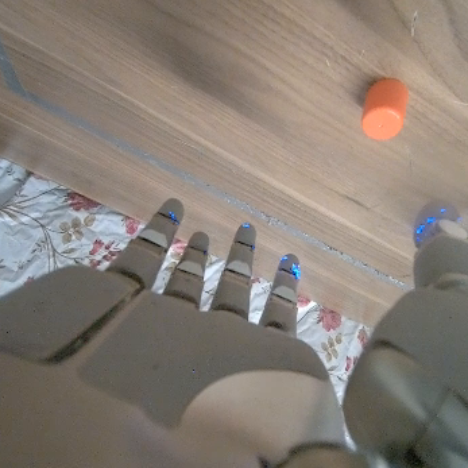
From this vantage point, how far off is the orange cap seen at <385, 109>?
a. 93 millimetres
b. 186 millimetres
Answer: b. 186 millimetres
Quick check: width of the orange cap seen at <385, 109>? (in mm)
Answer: 25 millimetres
